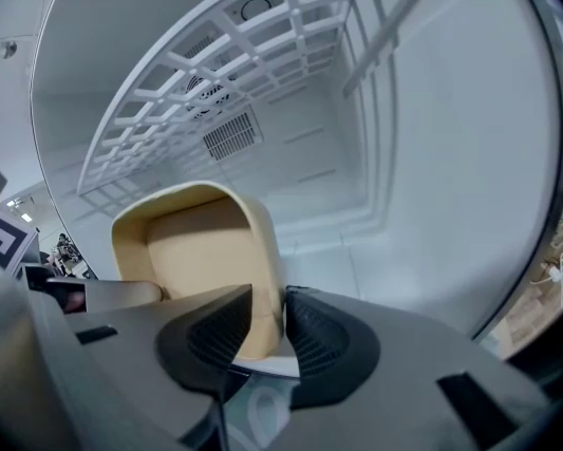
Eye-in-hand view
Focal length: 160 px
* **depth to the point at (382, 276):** 16.3 centimeters
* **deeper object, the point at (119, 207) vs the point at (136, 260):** the point at (119, 207)
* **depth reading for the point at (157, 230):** 13.2 centimeters
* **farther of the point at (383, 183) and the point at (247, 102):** the point at (247, 102)
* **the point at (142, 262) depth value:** 13.2 centimeters
